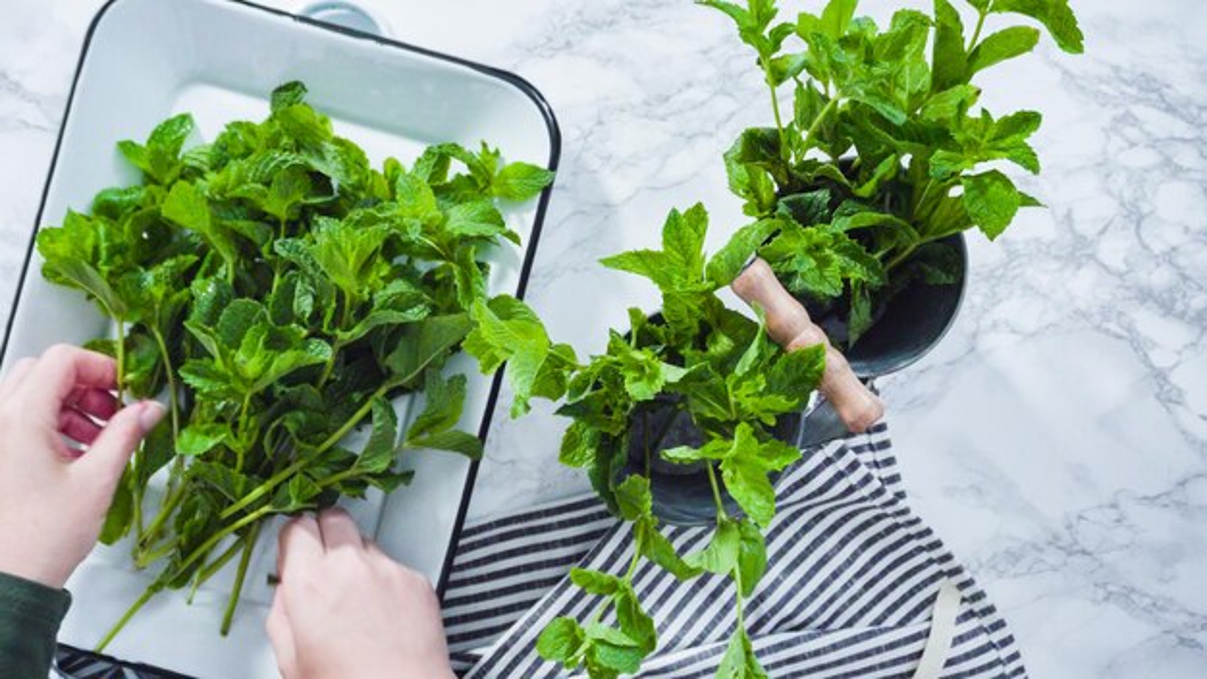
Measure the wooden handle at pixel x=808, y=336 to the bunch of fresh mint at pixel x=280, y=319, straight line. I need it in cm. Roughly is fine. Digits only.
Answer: 27
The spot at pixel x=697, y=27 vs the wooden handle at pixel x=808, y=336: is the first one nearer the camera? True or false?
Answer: false
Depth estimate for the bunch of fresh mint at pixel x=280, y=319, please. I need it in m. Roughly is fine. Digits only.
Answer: 1.05
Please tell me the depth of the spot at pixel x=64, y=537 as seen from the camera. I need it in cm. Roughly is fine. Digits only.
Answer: 108
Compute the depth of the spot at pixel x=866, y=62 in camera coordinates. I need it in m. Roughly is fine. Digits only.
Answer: 0.96
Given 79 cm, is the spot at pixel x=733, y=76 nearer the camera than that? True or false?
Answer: false
